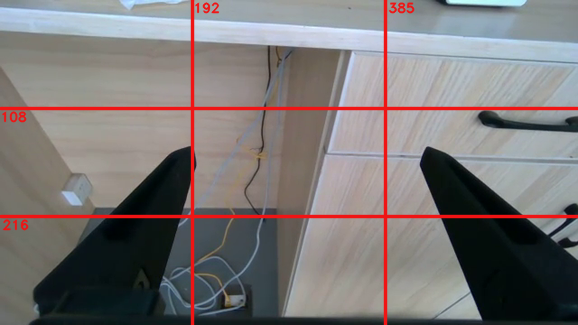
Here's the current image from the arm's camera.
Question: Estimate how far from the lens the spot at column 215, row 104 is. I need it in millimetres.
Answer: 856 millimetres

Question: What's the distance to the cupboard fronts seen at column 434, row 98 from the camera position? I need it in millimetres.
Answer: 320 millimetres

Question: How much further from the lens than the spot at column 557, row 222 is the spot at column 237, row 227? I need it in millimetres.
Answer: 609 millimetres

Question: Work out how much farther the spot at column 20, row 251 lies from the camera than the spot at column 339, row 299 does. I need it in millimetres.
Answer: 130 millimetres

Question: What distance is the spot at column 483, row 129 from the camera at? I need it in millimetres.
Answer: 361 millimetres

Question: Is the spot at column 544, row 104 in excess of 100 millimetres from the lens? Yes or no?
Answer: yes

